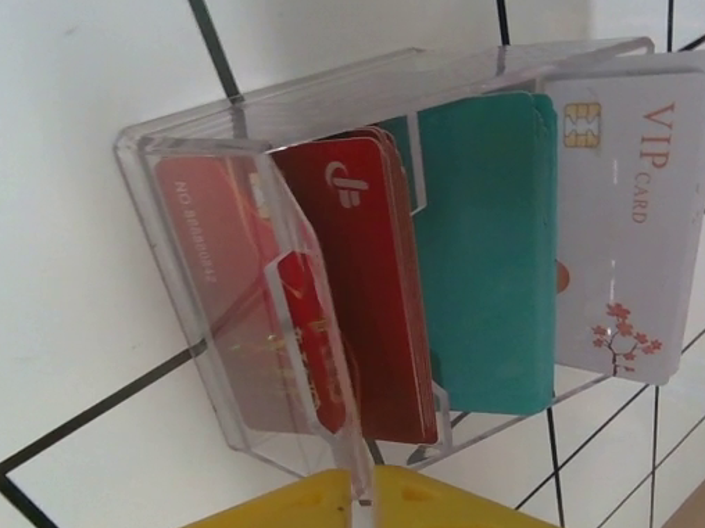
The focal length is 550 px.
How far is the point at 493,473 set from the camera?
0.274 metres

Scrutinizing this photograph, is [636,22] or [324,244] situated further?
[636,22]

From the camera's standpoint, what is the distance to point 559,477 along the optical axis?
0.318 m

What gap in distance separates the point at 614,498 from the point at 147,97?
39.1 centimetres

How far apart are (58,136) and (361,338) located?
0.278 feet

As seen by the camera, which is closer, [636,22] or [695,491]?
[636,22]

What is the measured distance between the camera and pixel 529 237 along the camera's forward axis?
0.441ft

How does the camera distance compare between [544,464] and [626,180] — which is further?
[544,464]

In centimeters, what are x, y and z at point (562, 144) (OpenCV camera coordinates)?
(5.6, -3.1, 14.6)

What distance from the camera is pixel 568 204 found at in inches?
6.00

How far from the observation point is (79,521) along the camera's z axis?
0.154m

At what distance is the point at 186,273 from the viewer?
144 mm

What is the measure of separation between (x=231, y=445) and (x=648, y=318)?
5.23 inches

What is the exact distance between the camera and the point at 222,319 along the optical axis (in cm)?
14.6

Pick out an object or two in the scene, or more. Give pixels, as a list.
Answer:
- single clear plastic tray (365, 72)

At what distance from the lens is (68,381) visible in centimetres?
14.2

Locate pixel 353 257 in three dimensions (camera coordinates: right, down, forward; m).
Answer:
(0.000, -0.001, 0.125)

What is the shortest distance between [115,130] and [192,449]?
9.8 centimetres
